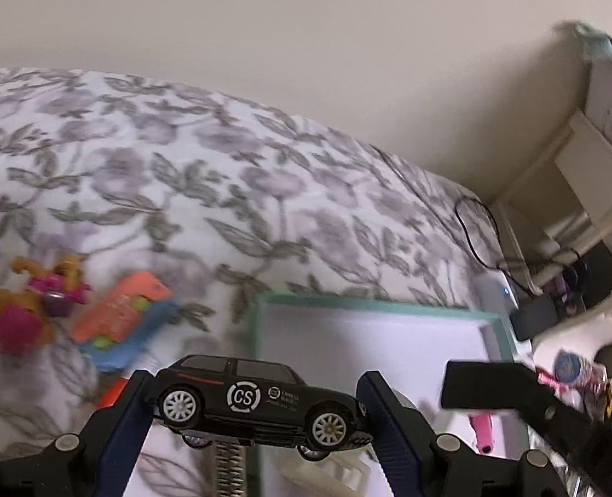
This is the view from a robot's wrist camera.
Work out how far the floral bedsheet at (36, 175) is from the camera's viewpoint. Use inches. 8.9 inches
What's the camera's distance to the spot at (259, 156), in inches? 13.9 inches
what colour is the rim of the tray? The tray's rim is teal green.
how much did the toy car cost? can't tell from a photo
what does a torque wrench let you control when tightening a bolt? the tightening torque
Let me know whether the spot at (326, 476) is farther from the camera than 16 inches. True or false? False
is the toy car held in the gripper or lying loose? held in the gripper
